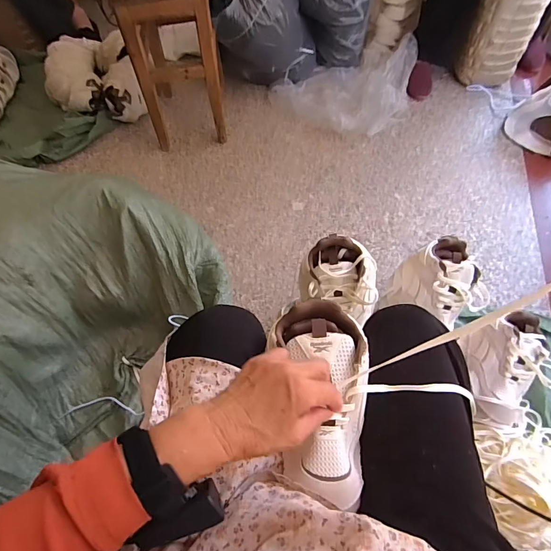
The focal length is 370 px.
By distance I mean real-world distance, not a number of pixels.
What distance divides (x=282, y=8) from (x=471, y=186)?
0.758 m

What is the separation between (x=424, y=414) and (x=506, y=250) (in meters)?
0.804

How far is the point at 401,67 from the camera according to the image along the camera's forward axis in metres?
1.304

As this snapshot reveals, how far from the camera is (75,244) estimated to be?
0.782 metres

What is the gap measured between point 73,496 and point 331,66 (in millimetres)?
1529

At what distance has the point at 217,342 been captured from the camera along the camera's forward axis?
0.453m

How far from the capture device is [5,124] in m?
1.288

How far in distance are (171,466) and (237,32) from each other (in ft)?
4.040

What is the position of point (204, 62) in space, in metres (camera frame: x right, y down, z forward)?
(-0.191, -0.550, 1.029)

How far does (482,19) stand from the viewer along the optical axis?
1.250m

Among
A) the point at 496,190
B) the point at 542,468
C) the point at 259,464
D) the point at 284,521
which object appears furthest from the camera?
the point at 496,190

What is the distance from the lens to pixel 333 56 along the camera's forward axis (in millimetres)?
1405

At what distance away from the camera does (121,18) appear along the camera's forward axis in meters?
0.909

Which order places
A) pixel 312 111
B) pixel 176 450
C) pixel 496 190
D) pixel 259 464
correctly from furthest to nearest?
pixel 312 111 > pixel 496 190 > pixel 259 464 > pixel 176 450

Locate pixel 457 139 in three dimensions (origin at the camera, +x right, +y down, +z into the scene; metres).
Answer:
(0.563, -0.415, 1.261)

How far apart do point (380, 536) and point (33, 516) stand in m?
0.248

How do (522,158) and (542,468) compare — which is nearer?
(542,468)

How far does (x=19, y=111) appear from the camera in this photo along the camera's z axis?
132.2 cm

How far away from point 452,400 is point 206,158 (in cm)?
104.2

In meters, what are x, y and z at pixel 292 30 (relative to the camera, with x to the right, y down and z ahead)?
(0.046, -0.752, 1.253)

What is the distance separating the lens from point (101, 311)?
0.827 metres

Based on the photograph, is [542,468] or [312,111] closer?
[542,468]

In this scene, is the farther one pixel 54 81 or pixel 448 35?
pixel 448 35
